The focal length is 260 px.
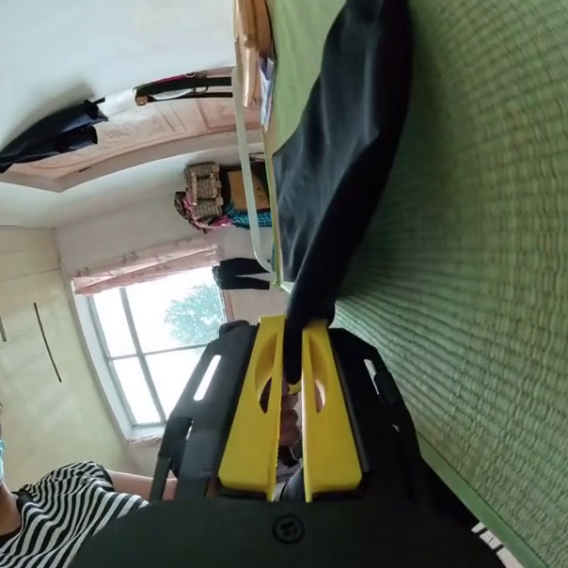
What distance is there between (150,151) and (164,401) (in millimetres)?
4764

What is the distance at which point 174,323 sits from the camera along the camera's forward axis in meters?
4.662

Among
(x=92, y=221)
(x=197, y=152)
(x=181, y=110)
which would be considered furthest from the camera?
(x=92, y=221)

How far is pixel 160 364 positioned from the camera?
483.7 cm

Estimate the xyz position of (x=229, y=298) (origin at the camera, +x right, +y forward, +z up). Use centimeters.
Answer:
(-91.1, 440.4, -23.1)

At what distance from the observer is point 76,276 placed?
396.2cm

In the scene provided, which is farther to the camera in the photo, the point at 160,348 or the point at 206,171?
the point at 160,348

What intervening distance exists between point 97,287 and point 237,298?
2593mm

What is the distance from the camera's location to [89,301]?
171.50 inches

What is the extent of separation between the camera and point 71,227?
3747 mm

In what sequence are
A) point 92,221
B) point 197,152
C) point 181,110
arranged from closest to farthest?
point 181,110, point 197,152, point 92,221

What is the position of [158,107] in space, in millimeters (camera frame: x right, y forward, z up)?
(-1016, 1806, 1475)

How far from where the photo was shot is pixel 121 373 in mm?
4778

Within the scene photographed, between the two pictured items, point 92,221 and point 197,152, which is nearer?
point 197,152

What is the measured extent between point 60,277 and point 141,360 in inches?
88.95

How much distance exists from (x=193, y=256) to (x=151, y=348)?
210.5 cm

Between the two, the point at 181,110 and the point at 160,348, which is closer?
the point at 181,110

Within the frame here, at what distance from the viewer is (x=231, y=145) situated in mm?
2675

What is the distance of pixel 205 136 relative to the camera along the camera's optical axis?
8.636ft

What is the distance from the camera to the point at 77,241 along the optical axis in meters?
3.827

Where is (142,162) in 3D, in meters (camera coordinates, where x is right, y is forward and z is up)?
(-1.560, 2.598, 1.398)

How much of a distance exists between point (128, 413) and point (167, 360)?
1.842 metres

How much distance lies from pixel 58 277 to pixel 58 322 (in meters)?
0.790
